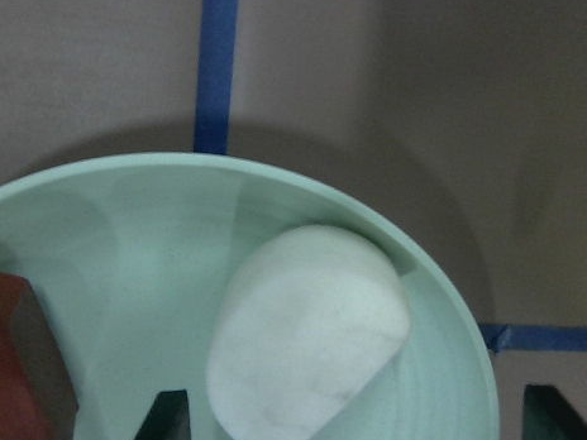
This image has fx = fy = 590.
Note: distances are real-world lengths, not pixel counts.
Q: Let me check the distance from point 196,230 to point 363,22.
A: From point 196,230 to point 363,22 it is 0.079m.
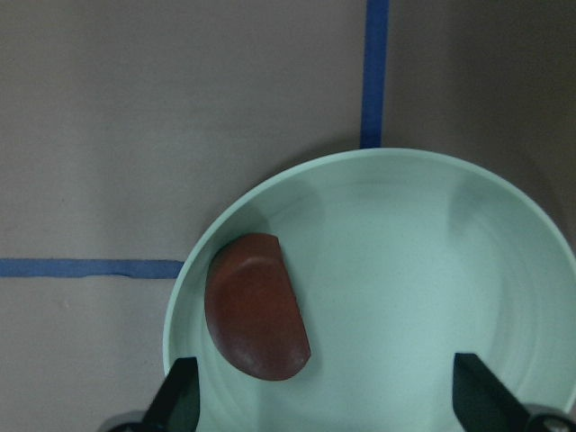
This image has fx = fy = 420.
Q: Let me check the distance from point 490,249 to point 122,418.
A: From point 490,249 to point 122,418 it is 0.216m.
